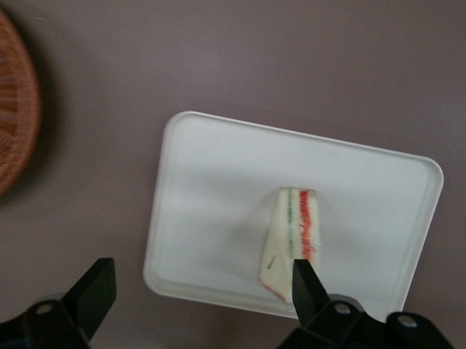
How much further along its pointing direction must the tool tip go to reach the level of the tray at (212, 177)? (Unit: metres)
About 0.253m.
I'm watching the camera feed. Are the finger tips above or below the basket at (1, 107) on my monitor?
Below.
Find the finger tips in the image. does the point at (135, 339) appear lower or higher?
Lower.
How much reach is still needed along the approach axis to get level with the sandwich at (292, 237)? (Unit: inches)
About 8.0in.
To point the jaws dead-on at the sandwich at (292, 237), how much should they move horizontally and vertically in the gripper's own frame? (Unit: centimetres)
9.3cm to the right, then 7.1cm down.
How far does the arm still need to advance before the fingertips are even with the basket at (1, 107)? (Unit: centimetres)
About 24.3cm.
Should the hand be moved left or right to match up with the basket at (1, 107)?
Left.
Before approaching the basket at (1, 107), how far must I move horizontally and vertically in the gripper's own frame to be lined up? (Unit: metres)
0.279m to the left, then 0.089m up.
